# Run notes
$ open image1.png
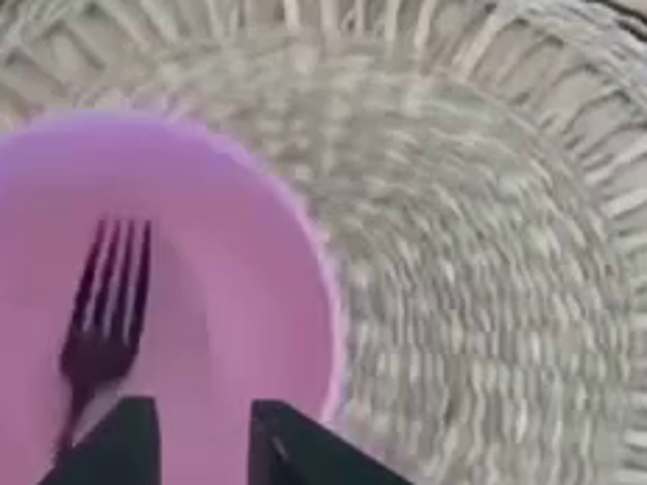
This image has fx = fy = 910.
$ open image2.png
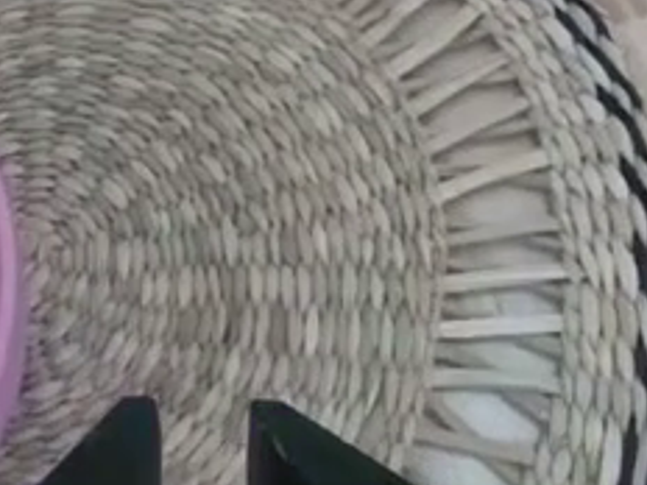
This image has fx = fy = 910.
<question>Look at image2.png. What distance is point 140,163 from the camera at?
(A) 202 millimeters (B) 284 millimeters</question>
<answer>B</answer>
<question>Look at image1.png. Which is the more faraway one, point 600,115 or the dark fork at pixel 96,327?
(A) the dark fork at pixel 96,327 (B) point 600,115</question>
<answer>B</answer>
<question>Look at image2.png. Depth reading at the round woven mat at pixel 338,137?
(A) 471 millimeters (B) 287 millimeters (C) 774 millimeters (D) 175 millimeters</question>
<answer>B</answer>
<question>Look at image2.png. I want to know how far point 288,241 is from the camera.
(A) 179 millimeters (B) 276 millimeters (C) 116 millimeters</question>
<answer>B</answer>
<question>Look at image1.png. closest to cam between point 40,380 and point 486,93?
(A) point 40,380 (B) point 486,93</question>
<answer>A</answer>
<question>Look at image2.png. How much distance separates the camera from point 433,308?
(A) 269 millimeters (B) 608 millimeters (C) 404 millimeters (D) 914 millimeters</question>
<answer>A</answer>
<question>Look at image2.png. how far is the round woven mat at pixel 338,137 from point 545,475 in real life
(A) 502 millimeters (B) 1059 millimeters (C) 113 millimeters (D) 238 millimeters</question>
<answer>C</answer>
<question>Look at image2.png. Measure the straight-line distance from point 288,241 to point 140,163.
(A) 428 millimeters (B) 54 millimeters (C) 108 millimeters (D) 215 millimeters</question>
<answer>B</answer>
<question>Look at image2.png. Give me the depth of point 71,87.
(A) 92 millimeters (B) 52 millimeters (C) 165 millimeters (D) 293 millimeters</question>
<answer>D</answer>
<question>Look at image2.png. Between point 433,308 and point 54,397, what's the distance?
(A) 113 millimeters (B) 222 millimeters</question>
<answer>A</answer>
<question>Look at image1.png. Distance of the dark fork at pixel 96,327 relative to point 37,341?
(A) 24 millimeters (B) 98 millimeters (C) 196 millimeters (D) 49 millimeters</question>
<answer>A</answer>
